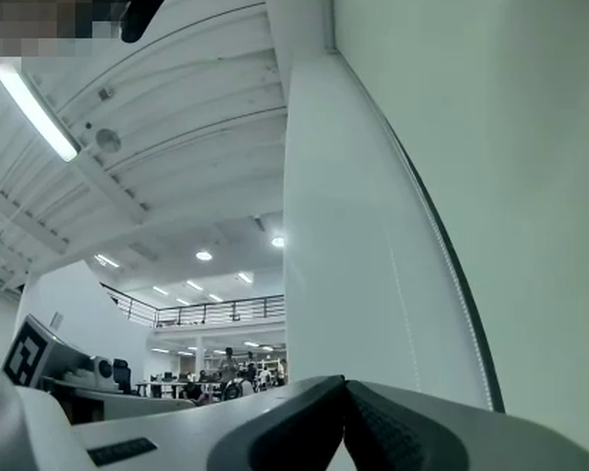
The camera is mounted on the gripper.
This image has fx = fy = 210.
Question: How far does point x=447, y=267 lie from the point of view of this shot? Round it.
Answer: That's 0.24 m.

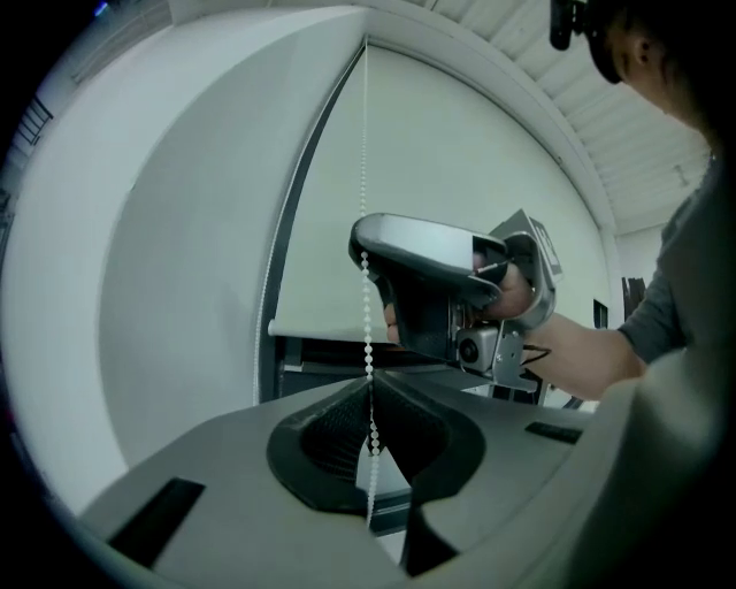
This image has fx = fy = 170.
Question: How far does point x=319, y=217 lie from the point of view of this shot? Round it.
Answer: That's 0.25 m.

